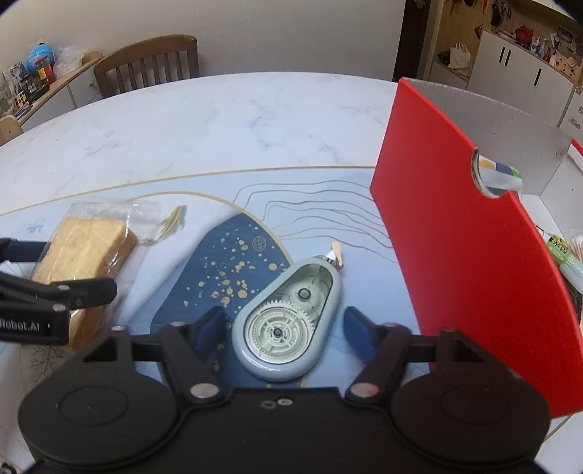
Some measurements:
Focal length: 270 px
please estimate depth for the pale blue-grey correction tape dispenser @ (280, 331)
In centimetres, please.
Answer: 14.4 centimetres.
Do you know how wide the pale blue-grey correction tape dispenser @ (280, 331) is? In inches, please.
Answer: 1.8 inches.
